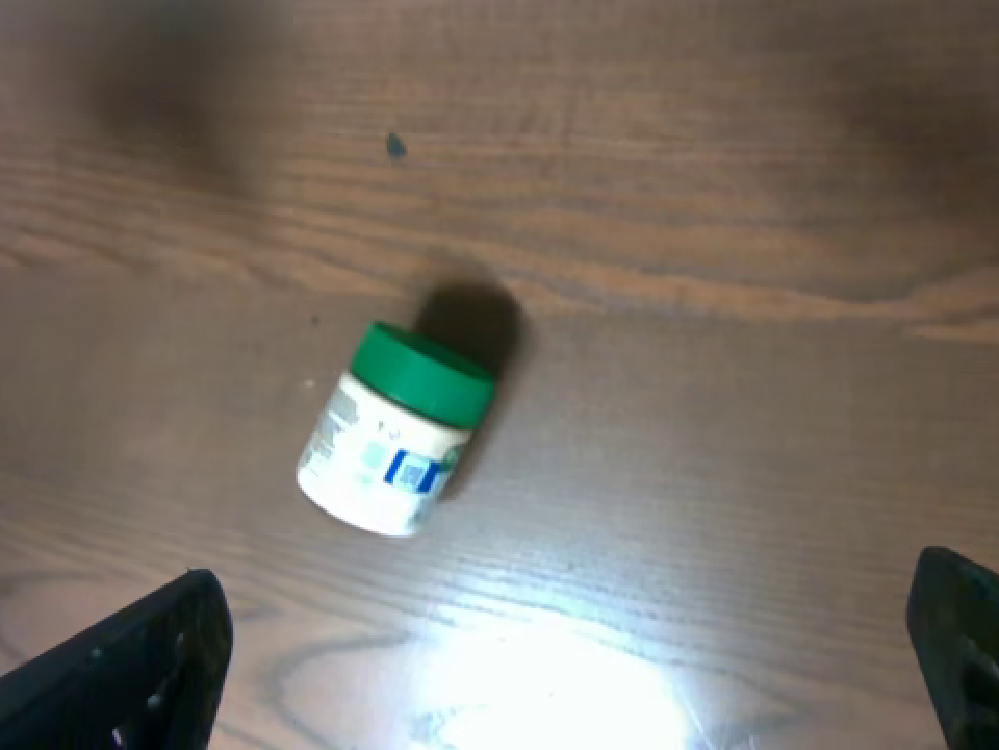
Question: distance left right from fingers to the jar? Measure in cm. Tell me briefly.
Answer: Close to 6.4 cm to the left.

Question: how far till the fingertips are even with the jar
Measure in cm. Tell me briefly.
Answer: Approx. 19.0 cm.

